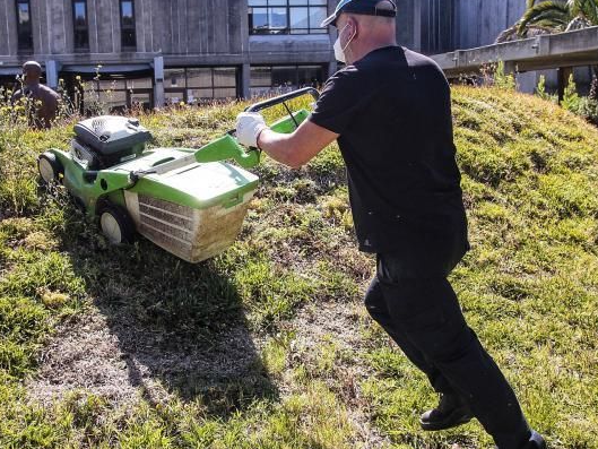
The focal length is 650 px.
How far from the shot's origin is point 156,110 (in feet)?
28.7

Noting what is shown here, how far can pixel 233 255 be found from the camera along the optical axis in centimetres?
510

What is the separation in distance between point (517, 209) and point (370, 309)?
4.06 meters

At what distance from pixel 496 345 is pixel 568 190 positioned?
11.4 ft

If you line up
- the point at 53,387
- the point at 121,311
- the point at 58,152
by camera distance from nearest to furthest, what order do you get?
the point at 53,387 → the point at 121,311 → the point at 58,152

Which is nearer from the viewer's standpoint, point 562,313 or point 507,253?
point 562,313

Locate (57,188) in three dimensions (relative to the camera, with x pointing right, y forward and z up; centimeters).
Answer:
(-204, 535, 31)

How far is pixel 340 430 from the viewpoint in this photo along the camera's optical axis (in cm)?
337

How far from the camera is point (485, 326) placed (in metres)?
4.65

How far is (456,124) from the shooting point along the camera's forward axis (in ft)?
27.5

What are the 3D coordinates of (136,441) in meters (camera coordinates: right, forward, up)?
(-0.80, 3.14, -1.06)

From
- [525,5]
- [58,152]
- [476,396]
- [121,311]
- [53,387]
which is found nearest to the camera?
[476,396]

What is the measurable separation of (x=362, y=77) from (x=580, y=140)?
7274 mm

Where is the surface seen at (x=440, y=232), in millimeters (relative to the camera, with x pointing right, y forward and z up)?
(606, 2827, -33)

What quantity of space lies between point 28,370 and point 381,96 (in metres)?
2.49

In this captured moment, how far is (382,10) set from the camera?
295 centimetres

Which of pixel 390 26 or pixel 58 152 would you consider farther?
pixel 58 152

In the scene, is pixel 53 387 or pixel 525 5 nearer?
pixel 53 387

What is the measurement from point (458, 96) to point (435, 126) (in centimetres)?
692

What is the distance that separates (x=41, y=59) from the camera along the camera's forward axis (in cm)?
2977

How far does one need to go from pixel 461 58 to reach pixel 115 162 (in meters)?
20.4

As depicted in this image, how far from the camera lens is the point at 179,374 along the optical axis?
3.80m

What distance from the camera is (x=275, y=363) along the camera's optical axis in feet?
13.1
